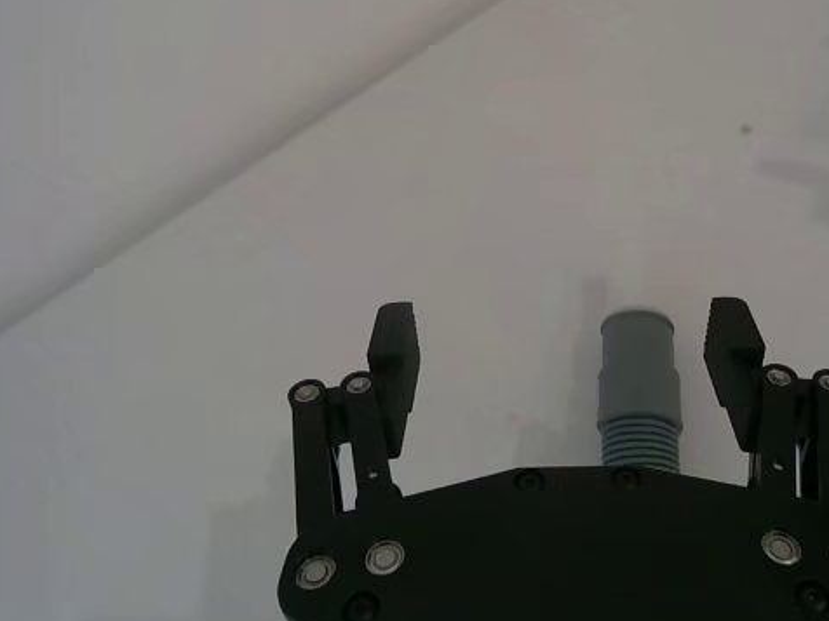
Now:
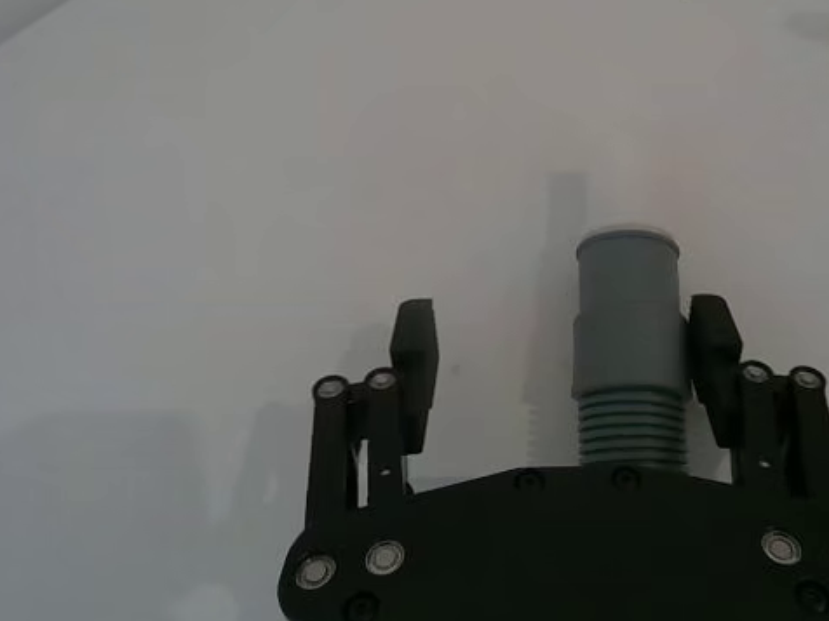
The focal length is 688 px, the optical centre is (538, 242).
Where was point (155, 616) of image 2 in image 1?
hidden
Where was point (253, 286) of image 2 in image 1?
hidden
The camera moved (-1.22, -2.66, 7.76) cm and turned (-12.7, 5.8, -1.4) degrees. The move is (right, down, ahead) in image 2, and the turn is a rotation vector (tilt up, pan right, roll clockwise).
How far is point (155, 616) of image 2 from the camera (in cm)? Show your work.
In image 1: hidden, so can't triangulate
Depth by eye ≈ 15.3 cm
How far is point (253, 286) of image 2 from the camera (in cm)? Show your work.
In image 1: hidden, so can't triangulate
Depth by eye ≈ 19.1 cm
